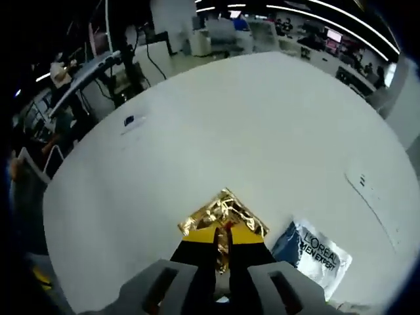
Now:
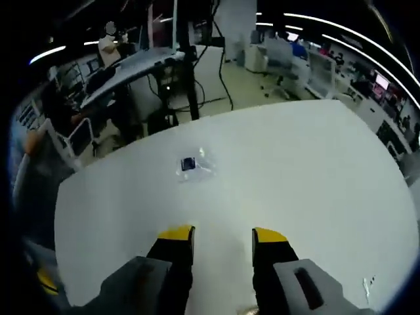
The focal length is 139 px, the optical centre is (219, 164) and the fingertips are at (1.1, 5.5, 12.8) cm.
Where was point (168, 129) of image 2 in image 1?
[116, 109]
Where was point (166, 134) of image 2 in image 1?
[114, 112]
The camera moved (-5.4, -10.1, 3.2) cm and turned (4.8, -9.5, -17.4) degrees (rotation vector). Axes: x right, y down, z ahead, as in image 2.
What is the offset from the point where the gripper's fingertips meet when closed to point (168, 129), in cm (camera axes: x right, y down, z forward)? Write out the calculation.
Match in image 1: (116, 109)
Lens distortion: too large to triangulate
Estimated depth ≈ 26.6 cm
Right of the camera ≈ -10.3 cm
Down from the camera ≈ -7.2 cm
From the fingertips = (right, down, depth) − fingertips = (-10.3, -7.2, 26.6) − (1.1, 5.5, 12.8) = (-11.4, -12.7, 13.8) cm
Would closing now pinch that exact spot? no
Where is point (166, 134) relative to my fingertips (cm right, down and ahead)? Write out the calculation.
Match in image 1: (114, 112)
Lens distortion: too large to triangulate
Estimated depth ≈ 25.8 cm
Right of the camera ≈ -10.5 cm
Down from the camera ≈ -6.1 cm
From the fingertips = (right, down, depth) − fingertips = (-10.5, -6.1, 25.8) − (1.1, 5.5, 12.8) = (-11.6, -11.6, 13.0) cm
Would closing now pinch that exact spot? no
